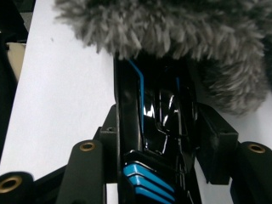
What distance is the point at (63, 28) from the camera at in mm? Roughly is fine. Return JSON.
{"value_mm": 162}
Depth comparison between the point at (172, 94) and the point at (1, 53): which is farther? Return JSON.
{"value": "point at (1, 53)"}
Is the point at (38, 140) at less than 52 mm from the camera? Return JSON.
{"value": false}
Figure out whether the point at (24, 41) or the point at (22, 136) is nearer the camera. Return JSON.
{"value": "point at (22, 136)"}
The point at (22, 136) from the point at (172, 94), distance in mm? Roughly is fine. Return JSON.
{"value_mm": 113}
